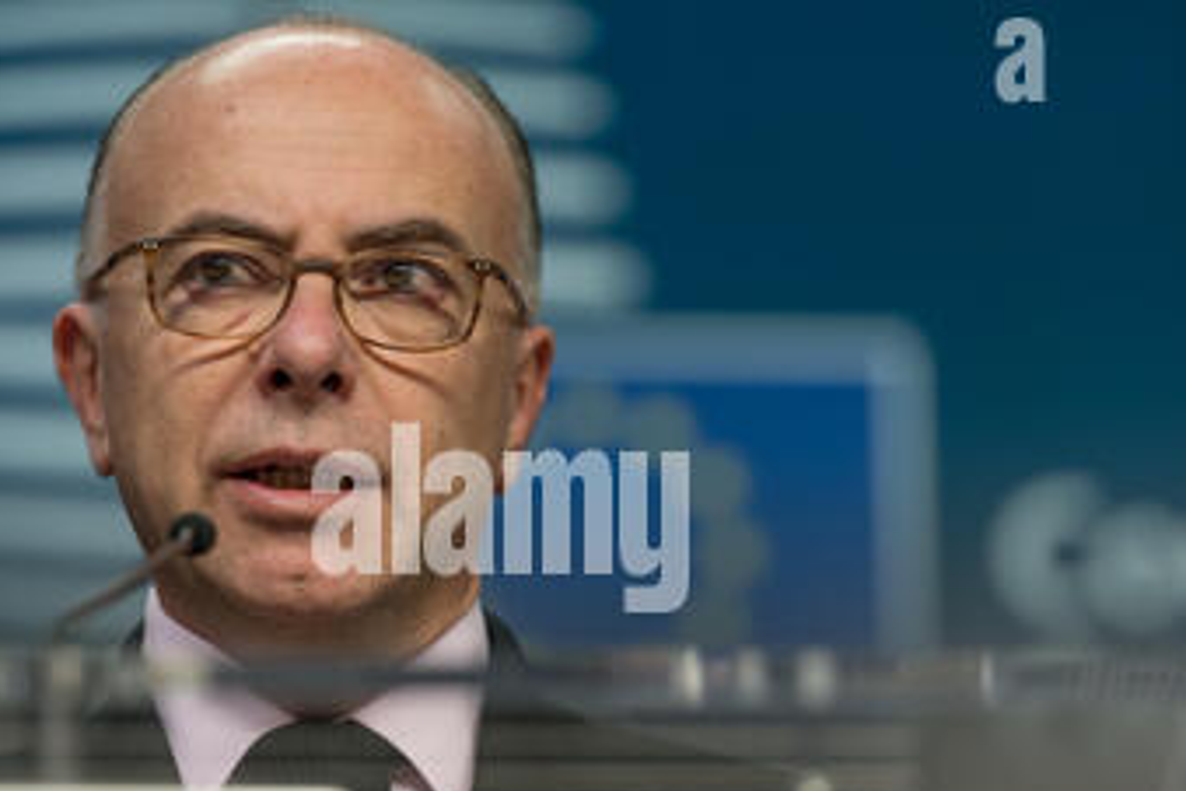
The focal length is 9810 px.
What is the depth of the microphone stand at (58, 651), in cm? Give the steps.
Edge pixels: (198, 512), (39, 776)
True size parallel to the image plane ~ 9.7 cm
Size in the image = sqrt((198 - 39)**2 + (776 - 512)**2) = 308 px
Distance from the camera = focal length * true size / size in the image = 9810 * 9.7 / 308 = 309.0 cm
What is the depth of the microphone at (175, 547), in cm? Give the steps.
Edge pixels: (50, 629), (216, 528)
True size parallel to the image plane ~ 6.1 cm
Size in the image = sqrt((216 - 50)**2 + (629 - 528)**2) = 194 px
Distance from the camera = focal length * true size / size in the image = 9810 * 6.1 / 194 = 308.5 cm
